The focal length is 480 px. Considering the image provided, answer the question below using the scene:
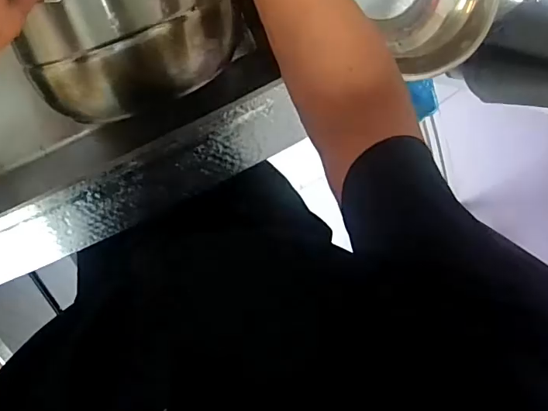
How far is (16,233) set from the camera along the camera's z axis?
575mm

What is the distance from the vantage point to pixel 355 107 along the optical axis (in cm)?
35.2

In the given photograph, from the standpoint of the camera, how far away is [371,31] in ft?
1.153

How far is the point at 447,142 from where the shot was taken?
5.741ft

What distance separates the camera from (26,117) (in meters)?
0.692

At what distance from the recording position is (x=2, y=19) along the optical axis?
330mm

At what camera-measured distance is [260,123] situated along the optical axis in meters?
0.638
